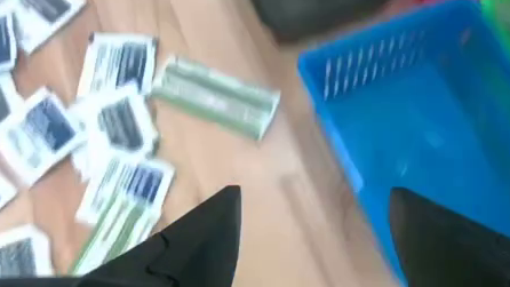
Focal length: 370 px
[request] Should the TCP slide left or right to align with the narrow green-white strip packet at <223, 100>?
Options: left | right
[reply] left
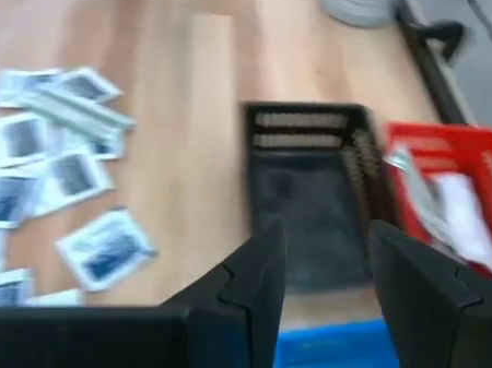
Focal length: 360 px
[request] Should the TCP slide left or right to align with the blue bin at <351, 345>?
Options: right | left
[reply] right
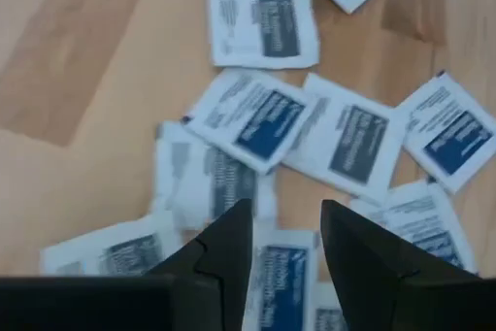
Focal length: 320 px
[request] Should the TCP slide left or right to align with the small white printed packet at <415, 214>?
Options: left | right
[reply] right
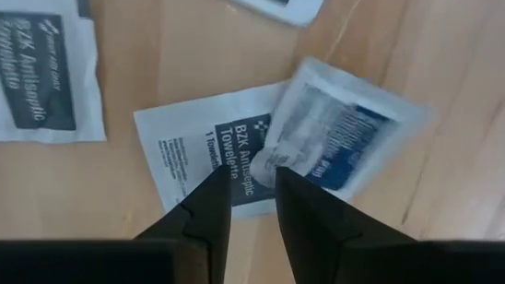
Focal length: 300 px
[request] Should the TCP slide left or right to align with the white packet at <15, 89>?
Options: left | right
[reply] left
